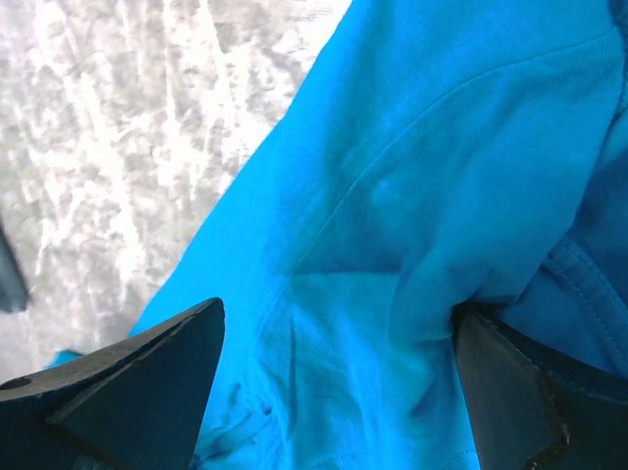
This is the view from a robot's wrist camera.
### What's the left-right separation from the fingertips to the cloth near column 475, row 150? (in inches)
Looks like 1.6 inches to the right.

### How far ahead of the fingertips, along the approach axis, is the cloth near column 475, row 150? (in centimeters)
About 2.0 centimeters, forward only.

